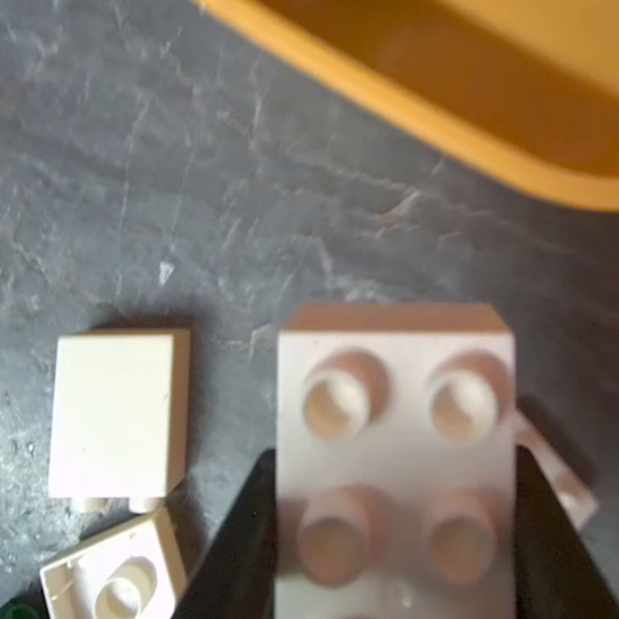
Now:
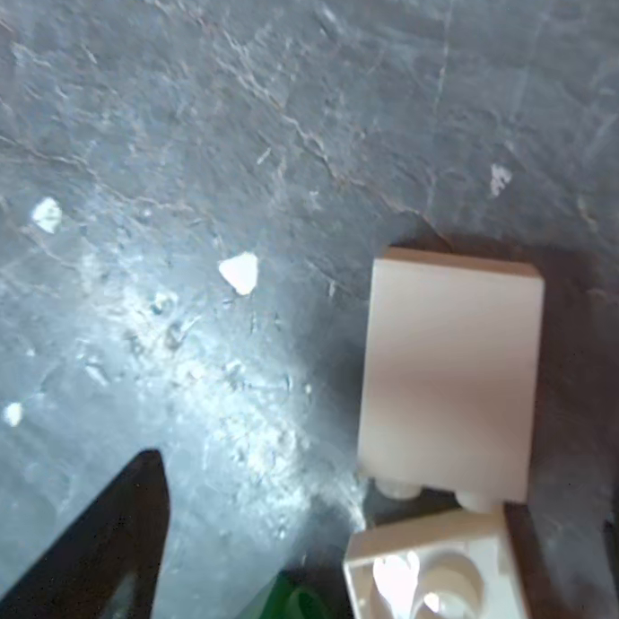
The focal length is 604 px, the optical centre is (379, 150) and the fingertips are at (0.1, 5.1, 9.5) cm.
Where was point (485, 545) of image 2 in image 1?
[145, 537]
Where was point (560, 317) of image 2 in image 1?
[209, 363]
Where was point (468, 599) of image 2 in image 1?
[136, 582]
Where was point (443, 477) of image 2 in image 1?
[110, 491]
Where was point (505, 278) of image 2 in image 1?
[147, 340]
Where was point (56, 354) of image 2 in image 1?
out of view
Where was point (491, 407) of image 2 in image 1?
[143, 437]
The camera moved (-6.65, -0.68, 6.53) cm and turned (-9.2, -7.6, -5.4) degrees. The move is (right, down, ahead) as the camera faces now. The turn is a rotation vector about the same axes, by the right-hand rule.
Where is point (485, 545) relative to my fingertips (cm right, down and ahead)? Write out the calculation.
Match in image 1: (145, 537)
Lens distortion: small
Corrected for the turn = (145, 537) rotated by (9.2, 7.6, 5.4) degrees = (221, 383)
Parallax in x = 221 − 485 = -264 px
Pixels from centre = 221 − 379 = -158 px
Depth = (focal length × move right − pixels from centre × move ahead) ÷ parallax = (604 × (-6.65) − (-158) × 6.53) ÷ (-264) = (-4016.6 − (-1031.74)) ÷ (-264) = -2984.86 ÷ (-264) = 11.3 cm
Right of the camera ≈ 2.0 cm
Down from the camera ≈ 6.9 cm
Offset = (right, down, depth) − fingertips = (2.0, 6.9, 11.3) − (0.1, 5.1, 9.5) = (1.9, 1.8, 1.8) cm
Between the fingers? no
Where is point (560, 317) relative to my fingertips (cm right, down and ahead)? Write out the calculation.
Match in image 1: (209, 363)
Lens distortion: small
Corrected for the turn = (209, 363) rotated by (9.2, 7.6, 5.4) degrees = (284, 243)
Parallax in x = 284 − 560 = -276 px
Pixels from centre = 284 − 379 = -95 px
Depth = (focal length × move right − pixels from centre × move ahead) ÷ parallax = (604 × (-6.65) − (-95) × 6.53) ÷ (-276) = (-4016.6 − (-620.35)) ÷ (-276) = -3396.25 ÷ (-276) = 12.3 cm
Right of the camera ≈ 3.7 cm
Down from the camera ≈ 3.2 cm
Offset = (right, down, depth) − fingertips = (3.7, 3.2, 12.3) − (0.1, 5.1, 9.5) = (3.6, -1.9, 2.8) cm
Between the fingers? no
